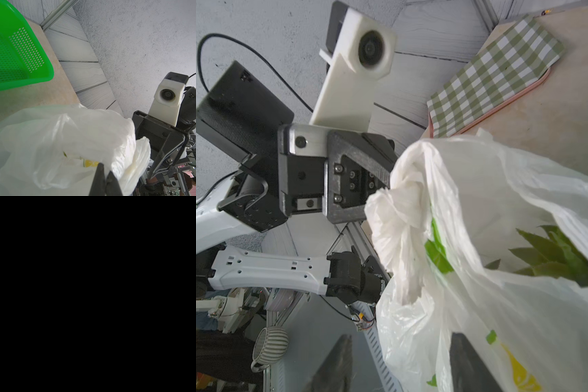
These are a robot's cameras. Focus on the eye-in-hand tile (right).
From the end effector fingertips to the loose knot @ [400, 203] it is 54 mm.
